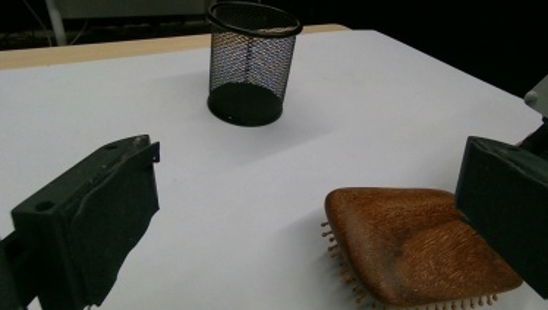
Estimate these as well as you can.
Q1. Which one is more distant from the lens: the point at 2,139 or the point at 345,234?
A1. I'd go with the point at 2,139.

Q2. Quick one: depth of the point at 54,309? Report lengths in mm.
A2. 66 millimeters or so.

Q3. Tell me: the point at 314,256 or the point at 396,278, which is nearer the camera?
A3. The point at 396,278, it seems.

Q4. i need the depth for the point at 383,277
Report lengths in mm.
A4. About 178 millimeters.

Q5. what is distance of the point at 95,244 to the camera
Report lengths in mm.
A5. Its depth is about 68 millimeters.

Q6. Compute the norm of the vector from the point at 95,244 to the point at 314,256. Report lengths in mm.
A6. It's about 175 millimeters.

Q7. Give me the direct distance from the point at 396,278 to the point at 383,277. Report lengths in mm.
A7. The distance is about 8 millimeters.

Q8. Let me check the distance from the point at 54,309 to the point at 345,234. Report lengths in mm.
A8. approx 161 millimeters

